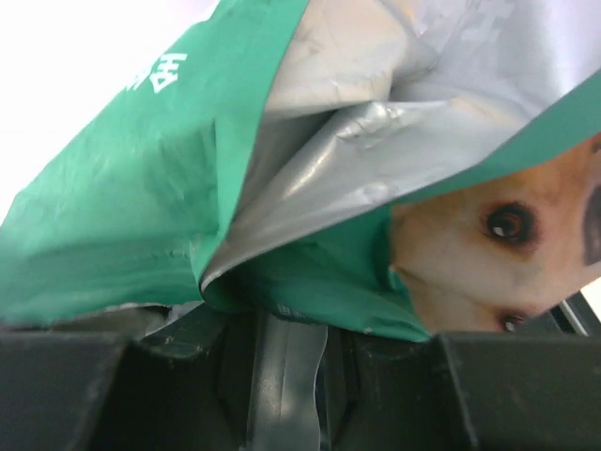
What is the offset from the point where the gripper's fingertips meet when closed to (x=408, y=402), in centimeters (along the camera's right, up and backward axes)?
(1.6, -0.3, 10.5)

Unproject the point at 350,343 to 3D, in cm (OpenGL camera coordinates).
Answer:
(1.1, -2.4, -7.5)

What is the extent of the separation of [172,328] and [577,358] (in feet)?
0.240

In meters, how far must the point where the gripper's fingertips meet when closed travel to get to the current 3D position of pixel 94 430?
0.120

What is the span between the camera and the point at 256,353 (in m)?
0.120

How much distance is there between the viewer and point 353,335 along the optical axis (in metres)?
0.078

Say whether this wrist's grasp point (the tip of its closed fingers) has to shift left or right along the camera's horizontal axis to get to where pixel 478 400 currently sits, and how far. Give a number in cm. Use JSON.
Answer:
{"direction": "right", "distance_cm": 1.8}

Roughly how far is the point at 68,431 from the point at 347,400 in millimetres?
53

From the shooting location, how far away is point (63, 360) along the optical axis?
0.104 ft

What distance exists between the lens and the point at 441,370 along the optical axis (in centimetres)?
3.4

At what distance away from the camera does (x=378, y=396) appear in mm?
52

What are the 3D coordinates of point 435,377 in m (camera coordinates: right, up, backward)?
(0.013, -0.015, -0.036)

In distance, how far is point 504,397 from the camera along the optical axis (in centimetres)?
3.0

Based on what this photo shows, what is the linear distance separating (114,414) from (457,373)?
0.031 meters

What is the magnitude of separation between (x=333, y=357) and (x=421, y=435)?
4.9cm

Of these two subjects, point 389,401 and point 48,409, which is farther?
point 389,401

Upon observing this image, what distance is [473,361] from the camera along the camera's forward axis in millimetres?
32

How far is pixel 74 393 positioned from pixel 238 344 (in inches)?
2.20

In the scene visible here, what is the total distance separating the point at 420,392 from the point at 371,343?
3.1cm

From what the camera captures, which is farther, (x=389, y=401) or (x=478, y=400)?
(x=389, y=401)

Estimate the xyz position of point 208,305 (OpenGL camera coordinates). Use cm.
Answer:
(-2.4, -2.1, -9.6)

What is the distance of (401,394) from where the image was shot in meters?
0.046

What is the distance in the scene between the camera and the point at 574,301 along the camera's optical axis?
0.302m
